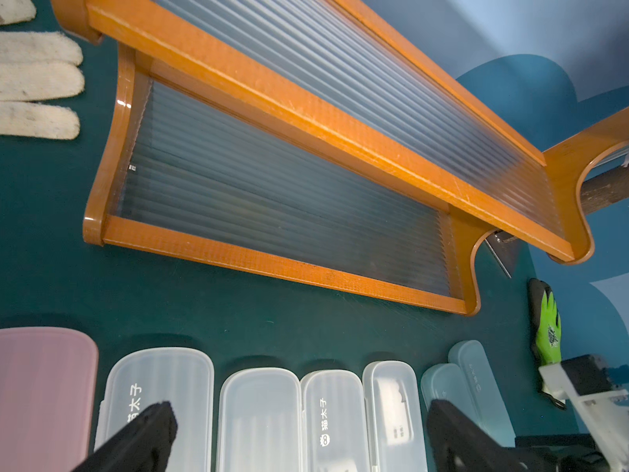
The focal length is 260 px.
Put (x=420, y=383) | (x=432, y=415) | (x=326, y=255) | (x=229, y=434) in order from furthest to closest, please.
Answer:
(x=420, y=383) → (x=326, y=255) → (x=229, y=434) → (x=432, y=415)

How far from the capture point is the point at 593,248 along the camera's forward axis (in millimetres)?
315

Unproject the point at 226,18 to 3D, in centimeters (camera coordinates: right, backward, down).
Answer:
(-4.6, -14.3, -10.5)

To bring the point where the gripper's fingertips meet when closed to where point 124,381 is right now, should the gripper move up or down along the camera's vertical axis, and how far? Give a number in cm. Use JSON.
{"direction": "down", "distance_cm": 3.9}

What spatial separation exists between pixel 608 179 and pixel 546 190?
0.673ft

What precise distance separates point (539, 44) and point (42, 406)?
2.294 feet

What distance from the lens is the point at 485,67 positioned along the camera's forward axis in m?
0.473

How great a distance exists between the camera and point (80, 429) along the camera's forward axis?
154 mm

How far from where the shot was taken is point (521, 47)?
45.0 centimetres

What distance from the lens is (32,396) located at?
14.8 centimetres

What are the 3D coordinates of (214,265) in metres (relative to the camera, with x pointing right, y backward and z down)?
(-0.097, -0.247, 0.028)

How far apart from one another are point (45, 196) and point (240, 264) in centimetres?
15.5

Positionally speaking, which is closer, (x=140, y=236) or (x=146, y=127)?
(x=140, y=236)

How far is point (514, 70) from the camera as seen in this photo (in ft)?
1.574

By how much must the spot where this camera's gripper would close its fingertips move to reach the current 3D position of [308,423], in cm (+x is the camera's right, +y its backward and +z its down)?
(-0.1, -14.2, 10.4)

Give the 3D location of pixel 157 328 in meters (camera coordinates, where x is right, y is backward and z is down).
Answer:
(-0.129, -0.205, 0.071)

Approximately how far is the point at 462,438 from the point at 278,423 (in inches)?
7.66

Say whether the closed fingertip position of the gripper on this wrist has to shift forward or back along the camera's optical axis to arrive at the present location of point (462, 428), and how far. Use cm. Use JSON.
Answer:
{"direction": "back", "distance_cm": 1.8}

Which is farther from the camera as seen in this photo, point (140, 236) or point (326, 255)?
point (326, 255)

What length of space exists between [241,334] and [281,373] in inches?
1.98

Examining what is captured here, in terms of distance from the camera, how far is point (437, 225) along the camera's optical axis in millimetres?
452

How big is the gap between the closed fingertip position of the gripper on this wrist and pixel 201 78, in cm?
13.8

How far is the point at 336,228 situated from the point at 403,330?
0.525 feet

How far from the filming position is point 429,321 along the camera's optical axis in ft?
1.275

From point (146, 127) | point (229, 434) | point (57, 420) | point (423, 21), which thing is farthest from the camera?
point (423, 21)

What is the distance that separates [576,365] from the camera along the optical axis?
0.257m

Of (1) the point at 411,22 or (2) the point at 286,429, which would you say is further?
(1) the point at 411,22
